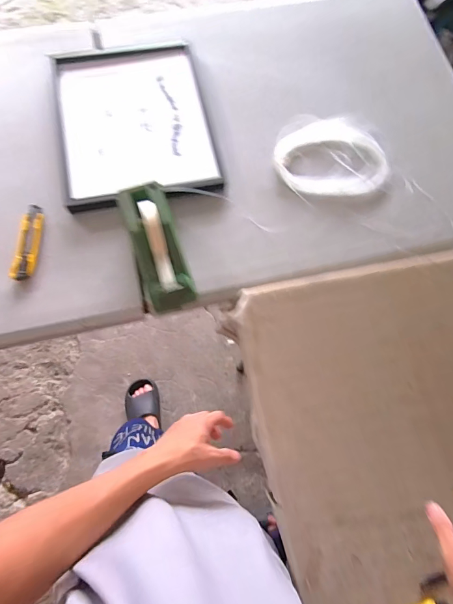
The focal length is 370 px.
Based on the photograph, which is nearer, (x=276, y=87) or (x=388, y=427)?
(x=388, y=427)

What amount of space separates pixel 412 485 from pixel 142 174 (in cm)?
71.5

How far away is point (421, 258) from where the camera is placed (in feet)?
2.36

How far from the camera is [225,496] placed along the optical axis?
55.7 cm

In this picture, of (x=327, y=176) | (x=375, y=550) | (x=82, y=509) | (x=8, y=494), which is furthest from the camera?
(x=8, y=494)

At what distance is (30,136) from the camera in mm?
803

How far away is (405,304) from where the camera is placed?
66.5cm

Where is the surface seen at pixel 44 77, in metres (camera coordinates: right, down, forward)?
(-0.404, -0.499, 0.829)

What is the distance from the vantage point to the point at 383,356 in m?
0.65

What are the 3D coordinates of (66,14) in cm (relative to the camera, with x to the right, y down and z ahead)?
(-81.6, -146.1, 189.6)

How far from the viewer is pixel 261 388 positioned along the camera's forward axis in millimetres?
616

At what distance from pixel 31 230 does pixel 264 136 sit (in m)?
0.49

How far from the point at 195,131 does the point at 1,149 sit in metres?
0.42

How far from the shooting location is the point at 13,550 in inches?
11.50

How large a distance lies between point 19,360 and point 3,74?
940 mm

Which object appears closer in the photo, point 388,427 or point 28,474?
point 388,427

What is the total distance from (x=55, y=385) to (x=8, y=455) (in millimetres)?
265

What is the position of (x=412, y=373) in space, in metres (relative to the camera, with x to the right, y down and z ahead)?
(0.320, 0.123, 0.643)

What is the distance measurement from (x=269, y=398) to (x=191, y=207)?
1.206 feet

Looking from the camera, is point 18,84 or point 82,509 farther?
point 18,84

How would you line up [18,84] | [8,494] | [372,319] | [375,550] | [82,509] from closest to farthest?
1. [82,509]
2. [375,550]
3. [372,319]
4. [18,84]
5. [8,494]

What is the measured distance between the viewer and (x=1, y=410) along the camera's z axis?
129.3 cm

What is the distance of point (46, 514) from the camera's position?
0.34m
